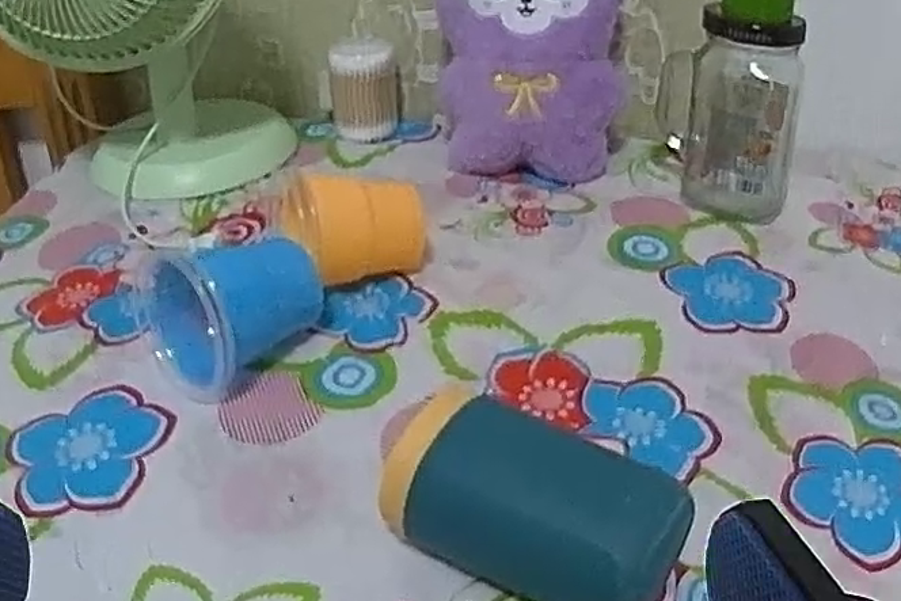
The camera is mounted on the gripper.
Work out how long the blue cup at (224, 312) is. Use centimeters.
9.7 cm

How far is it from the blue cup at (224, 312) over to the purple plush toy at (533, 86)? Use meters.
0.306 m

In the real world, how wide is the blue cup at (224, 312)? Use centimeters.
6.6 cm

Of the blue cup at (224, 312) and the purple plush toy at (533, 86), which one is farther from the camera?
the purple plush toy

